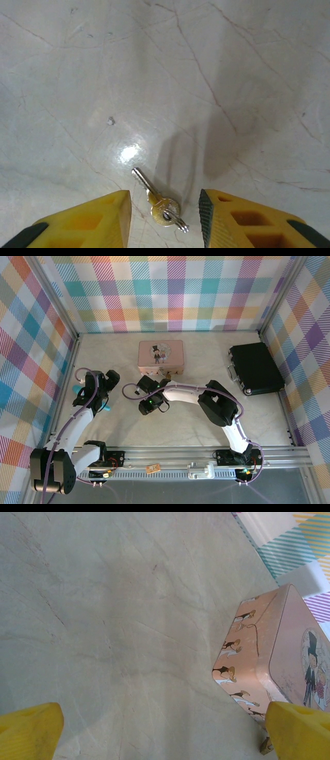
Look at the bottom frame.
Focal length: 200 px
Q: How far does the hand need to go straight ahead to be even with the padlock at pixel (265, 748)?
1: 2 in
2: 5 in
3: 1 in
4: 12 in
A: 2
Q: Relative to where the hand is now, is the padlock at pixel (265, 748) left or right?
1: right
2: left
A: 1
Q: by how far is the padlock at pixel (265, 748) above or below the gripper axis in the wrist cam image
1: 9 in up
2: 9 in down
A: 2
